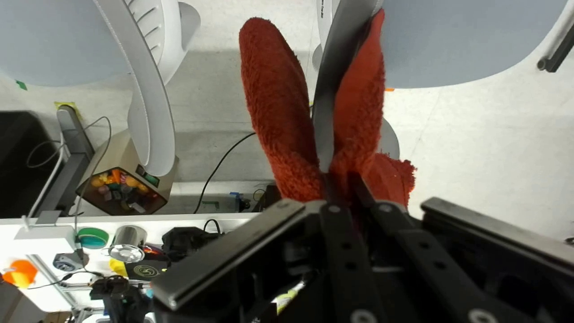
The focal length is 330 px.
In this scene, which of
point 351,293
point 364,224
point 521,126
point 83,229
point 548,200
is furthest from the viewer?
point 548,200

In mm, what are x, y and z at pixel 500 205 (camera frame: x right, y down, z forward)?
(1307, 271, 2004)

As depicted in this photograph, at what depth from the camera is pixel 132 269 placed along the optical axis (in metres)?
1.032

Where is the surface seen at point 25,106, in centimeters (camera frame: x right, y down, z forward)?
(-108.1, -22.5, 136.6)

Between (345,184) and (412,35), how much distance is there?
2.171 feet

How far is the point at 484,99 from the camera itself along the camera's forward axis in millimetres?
1473

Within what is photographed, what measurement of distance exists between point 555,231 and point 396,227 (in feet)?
9.153

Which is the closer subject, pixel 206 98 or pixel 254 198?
pixel 206 98

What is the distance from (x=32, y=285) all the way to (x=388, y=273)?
142.3 cm

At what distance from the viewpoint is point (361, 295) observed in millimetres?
73

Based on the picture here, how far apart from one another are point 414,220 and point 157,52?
689 mm

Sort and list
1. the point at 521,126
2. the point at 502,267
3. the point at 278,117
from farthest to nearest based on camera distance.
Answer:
the point at 521,126 > the point at 278,117 > the point at 502,267

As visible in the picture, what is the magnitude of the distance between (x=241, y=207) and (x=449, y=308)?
173.6 cm

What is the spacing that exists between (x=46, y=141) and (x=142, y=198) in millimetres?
484

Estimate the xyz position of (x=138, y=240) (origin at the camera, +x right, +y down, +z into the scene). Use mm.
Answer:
(-425, 228, 948)

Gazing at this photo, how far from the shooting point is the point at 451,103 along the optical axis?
1477 millimetres

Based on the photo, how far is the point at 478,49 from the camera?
737 millimetres

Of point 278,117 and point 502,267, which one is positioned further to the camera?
point 278,117

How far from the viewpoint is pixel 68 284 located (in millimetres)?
1134

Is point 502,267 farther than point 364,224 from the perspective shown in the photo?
No

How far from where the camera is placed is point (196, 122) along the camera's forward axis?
4.838 feet

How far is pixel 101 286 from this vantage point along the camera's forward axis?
40.68 inches

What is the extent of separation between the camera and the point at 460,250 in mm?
111
